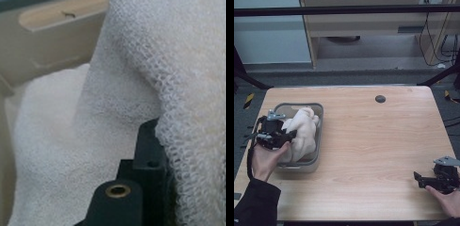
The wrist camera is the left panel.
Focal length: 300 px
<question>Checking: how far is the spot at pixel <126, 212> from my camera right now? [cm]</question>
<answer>6.3</answer>
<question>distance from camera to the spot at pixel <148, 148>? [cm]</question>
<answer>8.6</answer>
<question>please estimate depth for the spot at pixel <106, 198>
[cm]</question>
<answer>6.9</answer>
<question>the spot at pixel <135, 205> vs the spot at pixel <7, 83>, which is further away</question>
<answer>spot at pixel <7, 83></answer>
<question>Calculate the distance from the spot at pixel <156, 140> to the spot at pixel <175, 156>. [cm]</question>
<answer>0.9</answer>
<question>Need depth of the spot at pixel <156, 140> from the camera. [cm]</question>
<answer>9.1</answer>
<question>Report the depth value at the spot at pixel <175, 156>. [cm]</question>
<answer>8.5</answer>
